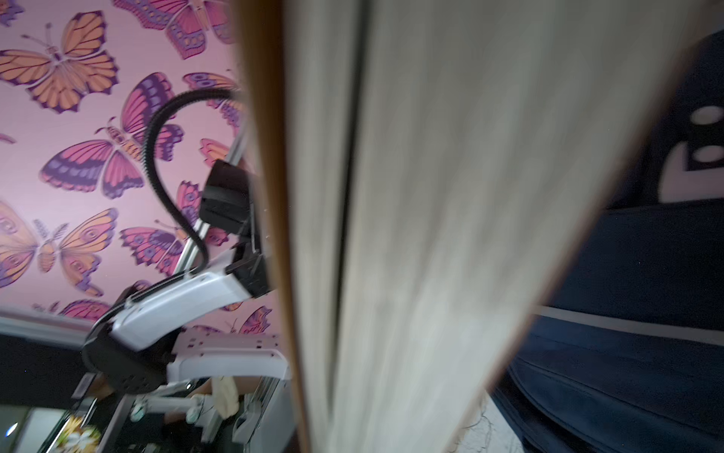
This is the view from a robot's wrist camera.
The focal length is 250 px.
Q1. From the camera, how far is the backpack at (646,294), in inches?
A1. Roughly 7.9 inches.

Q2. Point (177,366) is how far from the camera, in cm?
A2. Roughly 39.0 centimeters.

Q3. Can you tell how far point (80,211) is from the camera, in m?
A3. Roughly 0.573 meters.

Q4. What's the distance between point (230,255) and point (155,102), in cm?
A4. Roughly 46.5 centimeters.

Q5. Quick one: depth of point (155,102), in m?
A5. Roughly 0.580 meters.

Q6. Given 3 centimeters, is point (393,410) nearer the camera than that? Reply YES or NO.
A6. NO.

